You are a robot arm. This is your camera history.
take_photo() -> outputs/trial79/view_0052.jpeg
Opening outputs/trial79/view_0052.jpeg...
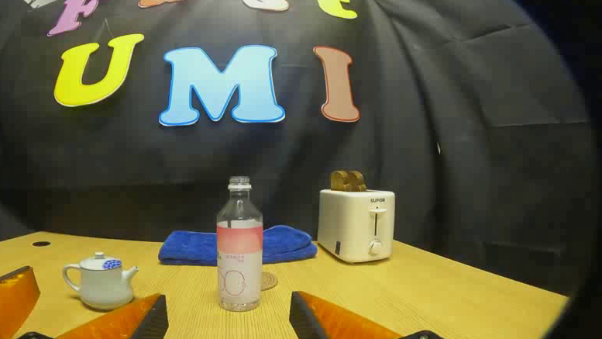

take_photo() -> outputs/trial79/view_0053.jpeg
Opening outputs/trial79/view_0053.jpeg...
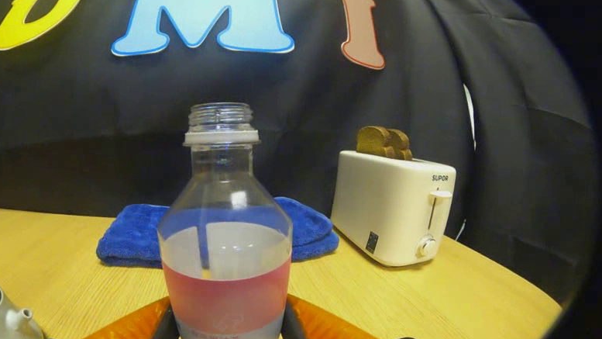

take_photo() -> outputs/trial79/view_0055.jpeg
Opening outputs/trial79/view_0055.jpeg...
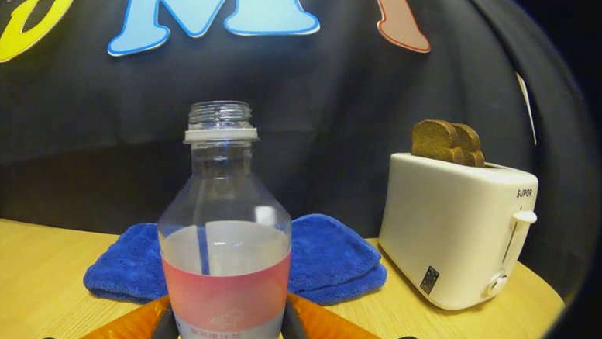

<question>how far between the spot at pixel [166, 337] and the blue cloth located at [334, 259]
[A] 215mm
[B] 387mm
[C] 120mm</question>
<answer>A</answer>
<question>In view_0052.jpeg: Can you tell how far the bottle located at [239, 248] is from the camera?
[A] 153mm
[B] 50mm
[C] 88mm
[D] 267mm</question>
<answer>D</answer>
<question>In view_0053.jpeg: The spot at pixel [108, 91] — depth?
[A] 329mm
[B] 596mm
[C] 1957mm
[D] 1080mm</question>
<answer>A</answer>
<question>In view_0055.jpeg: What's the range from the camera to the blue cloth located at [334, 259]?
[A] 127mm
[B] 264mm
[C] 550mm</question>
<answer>B</answer>
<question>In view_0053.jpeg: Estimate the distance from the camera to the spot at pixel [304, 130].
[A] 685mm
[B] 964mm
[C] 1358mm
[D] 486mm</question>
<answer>D</answer>
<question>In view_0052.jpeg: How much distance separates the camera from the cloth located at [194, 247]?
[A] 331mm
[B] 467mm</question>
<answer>B</answer>
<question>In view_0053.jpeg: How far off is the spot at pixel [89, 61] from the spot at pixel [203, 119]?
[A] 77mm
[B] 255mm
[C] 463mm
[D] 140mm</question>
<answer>C</answer>
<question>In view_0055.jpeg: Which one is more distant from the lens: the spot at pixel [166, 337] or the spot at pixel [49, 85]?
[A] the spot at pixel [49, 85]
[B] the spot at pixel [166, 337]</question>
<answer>A</answer>
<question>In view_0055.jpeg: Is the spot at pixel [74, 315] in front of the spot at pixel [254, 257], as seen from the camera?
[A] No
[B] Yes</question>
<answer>A</answer>
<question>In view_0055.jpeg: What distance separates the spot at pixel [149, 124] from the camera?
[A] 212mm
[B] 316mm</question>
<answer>B</answer>
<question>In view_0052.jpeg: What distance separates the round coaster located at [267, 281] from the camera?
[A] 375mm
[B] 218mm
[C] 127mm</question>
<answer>A</answer>
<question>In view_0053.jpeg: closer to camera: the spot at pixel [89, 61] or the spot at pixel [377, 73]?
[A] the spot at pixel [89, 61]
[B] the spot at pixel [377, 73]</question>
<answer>A</answer>
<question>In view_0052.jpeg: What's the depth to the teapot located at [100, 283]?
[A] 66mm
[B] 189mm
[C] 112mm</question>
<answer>B</answer>
